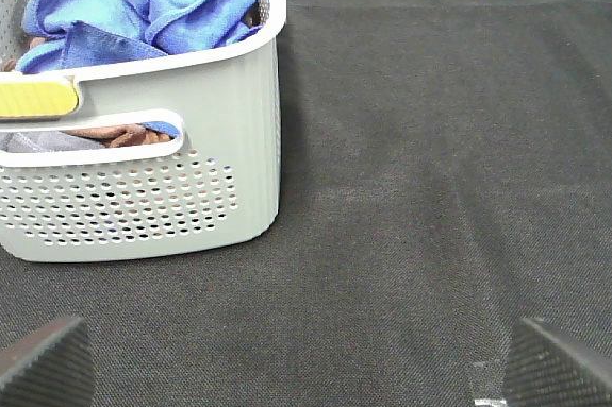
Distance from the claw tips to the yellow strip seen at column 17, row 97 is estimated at 24 centimetres.
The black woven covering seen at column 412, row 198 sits 38 centimetres from the gripper's fingertips.
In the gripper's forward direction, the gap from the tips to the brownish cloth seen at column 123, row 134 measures 36 centimetres.
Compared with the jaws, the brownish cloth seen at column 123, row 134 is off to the left.
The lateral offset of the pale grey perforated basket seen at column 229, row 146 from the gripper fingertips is 5 centimetres left.
